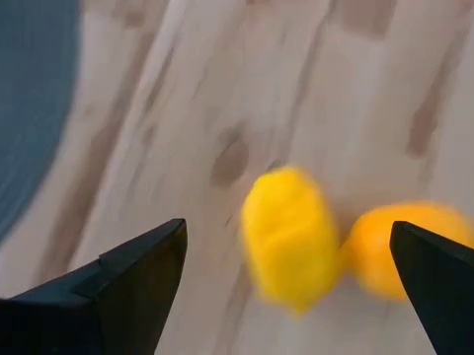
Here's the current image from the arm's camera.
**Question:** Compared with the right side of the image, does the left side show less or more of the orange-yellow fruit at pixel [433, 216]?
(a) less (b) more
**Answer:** (a) less

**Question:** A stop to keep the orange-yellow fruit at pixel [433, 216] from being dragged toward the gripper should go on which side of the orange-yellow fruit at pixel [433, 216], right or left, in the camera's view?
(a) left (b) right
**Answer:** (a) left

